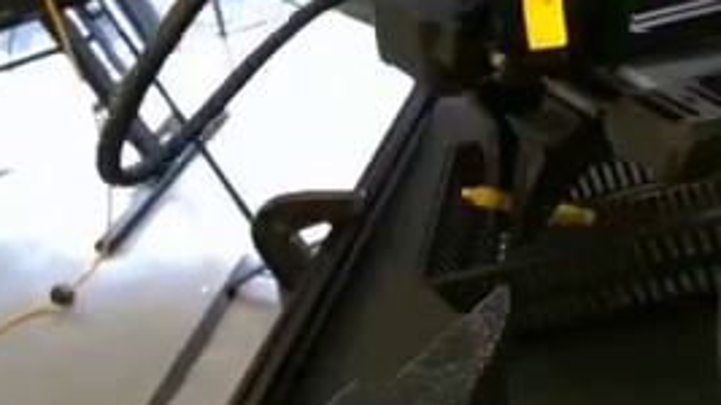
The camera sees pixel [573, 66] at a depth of 1.0 feet.
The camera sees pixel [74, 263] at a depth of 9.2 feet.
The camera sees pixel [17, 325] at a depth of 8.7 feet.
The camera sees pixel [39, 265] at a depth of 9.5 feet.
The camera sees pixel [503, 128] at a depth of 1.2 feet.
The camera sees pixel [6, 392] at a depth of 7.9 feet.
